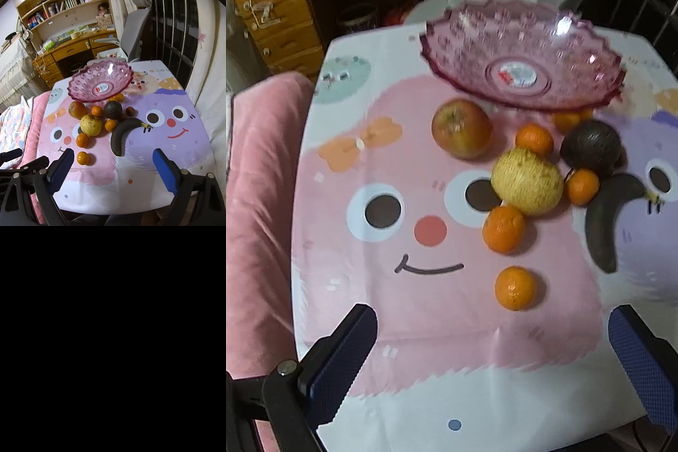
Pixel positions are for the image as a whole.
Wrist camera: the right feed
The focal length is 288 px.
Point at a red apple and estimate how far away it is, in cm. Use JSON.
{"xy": [462, 127], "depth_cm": 27.9}
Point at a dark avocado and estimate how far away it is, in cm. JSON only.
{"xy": [591, 144], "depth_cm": 26.9}
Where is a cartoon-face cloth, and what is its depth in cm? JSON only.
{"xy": [445, 378], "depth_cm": 24.8}
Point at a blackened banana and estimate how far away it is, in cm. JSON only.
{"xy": [608, 219], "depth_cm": 29.4}
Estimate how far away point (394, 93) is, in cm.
35.5
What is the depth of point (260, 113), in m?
0.48
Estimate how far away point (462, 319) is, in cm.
26.9
